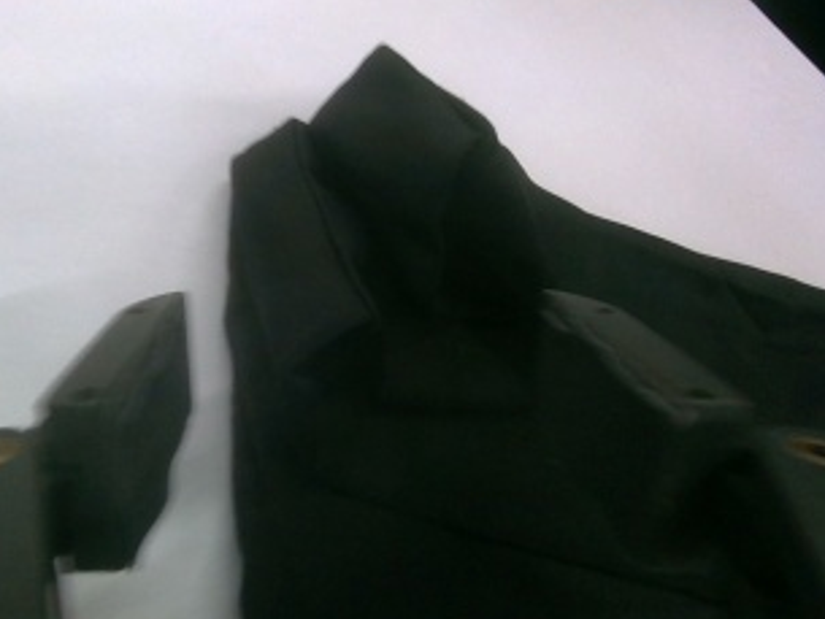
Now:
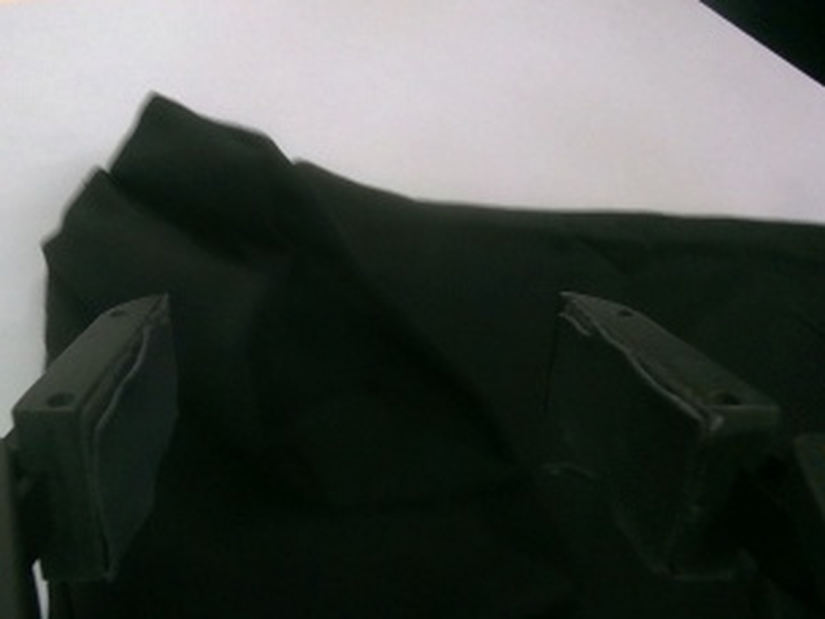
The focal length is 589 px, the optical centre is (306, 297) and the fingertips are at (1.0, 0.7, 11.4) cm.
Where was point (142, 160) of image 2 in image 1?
[344, 116]
